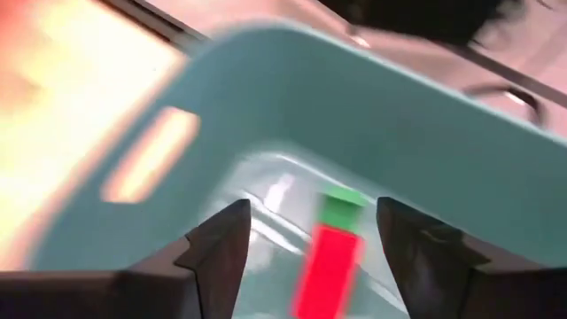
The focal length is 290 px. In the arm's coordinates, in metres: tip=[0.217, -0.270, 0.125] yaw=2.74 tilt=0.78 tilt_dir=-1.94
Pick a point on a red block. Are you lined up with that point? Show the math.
Red block: pixel (328, 260)
Where the gripper would land, going straight down: (304, 251)
Error right in the image ≈ 0.012 m
Error up in the image ≈ -0.012 m
Image right, in the arm's axes = (cos(yaw), sin(yaw)) = (cos(2.74), sin(2.74)) = (-0.920, 0.391)
Image up, in the arm's axes = (-sin(yaw), cos(yaw)) = (-0.391, -0.920)
Move = error right · image right + error up · image up = 0.012 · (-0.920, 0.391) + (-0.012) · (-0.391, -0.920) = (-0.006, 0.016) m
New position = tip + move = (0.217, -0.270) + (-0.006, 0.016) = (0.211, -0.254) m
Length of the move = √((-0.006)² + 0.016²) = 0.017 m
Lined up (within 0.02 m)? 0.017 < 0.02, so yes
